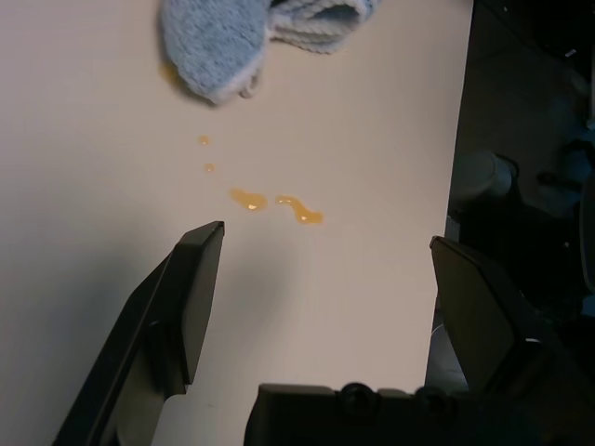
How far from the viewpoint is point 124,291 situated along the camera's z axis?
23.0cm

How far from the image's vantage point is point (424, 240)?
32.8 cm

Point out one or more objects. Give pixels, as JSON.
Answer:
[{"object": "rag", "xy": [223, 46]}, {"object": "water", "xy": [276, 201]}]
